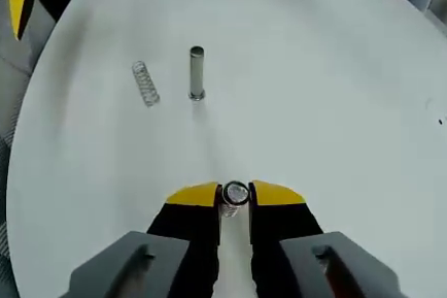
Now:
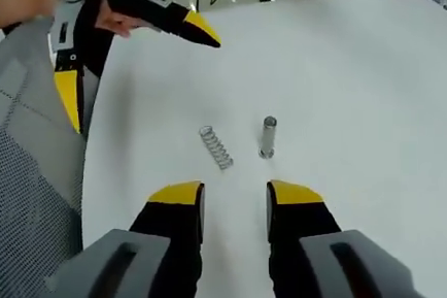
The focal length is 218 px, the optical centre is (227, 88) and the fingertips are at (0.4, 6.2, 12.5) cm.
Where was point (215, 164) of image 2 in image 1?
[142, 100]
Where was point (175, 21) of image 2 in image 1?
out of view
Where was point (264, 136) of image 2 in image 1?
[191, 70]
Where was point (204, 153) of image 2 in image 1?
[134, 89]
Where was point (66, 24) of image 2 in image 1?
out of view
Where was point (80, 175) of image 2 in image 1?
[18, 107]
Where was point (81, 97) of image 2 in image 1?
[29, 6]
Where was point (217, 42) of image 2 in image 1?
out of view
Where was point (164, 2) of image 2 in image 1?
out of view
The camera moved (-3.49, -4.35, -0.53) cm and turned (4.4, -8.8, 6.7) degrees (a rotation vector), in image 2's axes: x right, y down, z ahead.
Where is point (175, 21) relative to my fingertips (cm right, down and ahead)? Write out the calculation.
Match in image 1: out of view, so can't triangulate
Depth by eye ~ 21.1 cm
Right of the camera ~ -5.3 cm
Down from the camera ~ -6.9 cm
From the fingertips = (right, down, depth) - fingertips = (-5.3, -6.9, 21.1) - (0.4, 6.2, 12.5) = (-5.7, -13.1, 8.6) cm
Would closing now pinch that exact spot? no
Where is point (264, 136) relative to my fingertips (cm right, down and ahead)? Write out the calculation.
Match in image 1: (191, 70)
Lens distortion: small
Corrected for the turn = (191, 70) rotated by (-4.4, 8.8, -6.7) degrees = (224, 89)
Shift in y = 89 - 136 = -47 px
Pixels from centre = 89 - 88 = 1 px
Depth = (focal length * move down - pixels from centre * move ahead) / shift = (218 * (-4.35) - 1 * (-0.53)) / (-47) = (-948.3 - (-0.53)) / (-47) = -947.77 / (-47) = 20.2 cm
Right of the camera = (x - centre x) * depth / focal length = (264 - 227) * 20.2 / 218 = 3.4 cm
Down from the camera = (y - centre y) * depth / focal length = (136 - 88) * 20.2 / 218 = 4.4 cm
From the fingertips = (right, down, depth) - fingertips = (3.4, 4.4, 20.2) - (0.4, 6.2, 12.5) = (3.0, -1.8, 7.7) cm
Would closing now pinch that exact spot? no
